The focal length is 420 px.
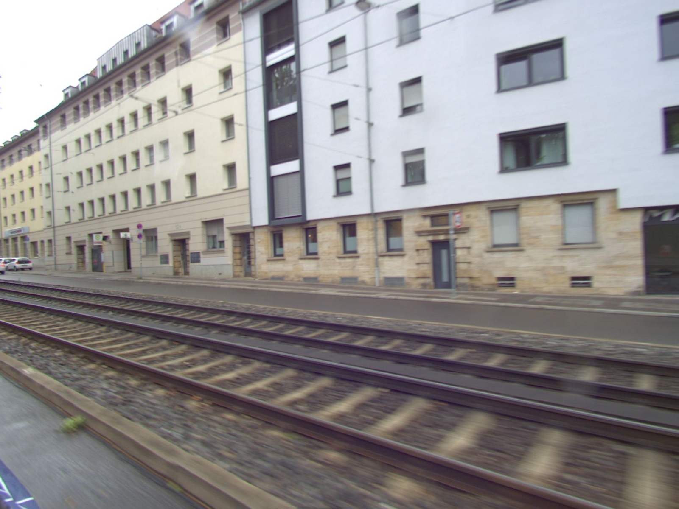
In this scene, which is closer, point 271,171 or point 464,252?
point 464,252

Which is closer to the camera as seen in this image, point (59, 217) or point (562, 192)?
point (562, 192)

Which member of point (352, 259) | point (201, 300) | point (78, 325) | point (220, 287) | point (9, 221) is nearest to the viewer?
point (78, 325)

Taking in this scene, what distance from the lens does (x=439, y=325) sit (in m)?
9.73

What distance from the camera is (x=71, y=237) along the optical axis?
133 ft

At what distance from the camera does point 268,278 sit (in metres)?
24.6

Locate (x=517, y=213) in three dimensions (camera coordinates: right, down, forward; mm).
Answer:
(7081, -1585, 17034)

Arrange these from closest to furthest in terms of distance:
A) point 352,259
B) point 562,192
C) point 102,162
1. point 562,192
2. point 352,259
3. point 102,162

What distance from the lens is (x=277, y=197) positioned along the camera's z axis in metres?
23.8

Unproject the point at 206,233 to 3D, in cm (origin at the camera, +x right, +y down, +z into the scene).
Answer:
(-902, -142, 2838)

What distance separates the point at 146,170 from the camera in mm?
32106

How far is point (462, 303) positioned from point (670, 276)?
9756mm

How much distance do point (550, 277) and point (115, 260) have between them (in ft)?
110

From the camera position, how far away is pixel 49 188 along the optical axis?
43916 mm

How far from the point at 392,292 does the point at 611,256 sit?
8.18 meters

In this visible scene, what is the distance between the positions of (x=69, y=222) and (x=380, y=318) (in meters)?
41.6

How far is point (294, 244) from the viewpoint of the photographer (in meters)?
23.3

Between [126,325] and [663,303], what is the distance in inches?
606

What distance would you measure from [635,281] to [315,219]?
13.8m

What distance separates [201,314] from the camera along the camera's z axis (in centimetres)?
1272

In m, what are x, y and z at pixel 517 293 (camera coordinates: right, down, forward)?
(6.93, 1.49, 16.68)

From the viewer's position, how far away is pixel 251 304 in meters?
15.8

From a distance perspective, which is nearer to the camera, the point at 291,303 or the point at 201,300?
the point at 291,303
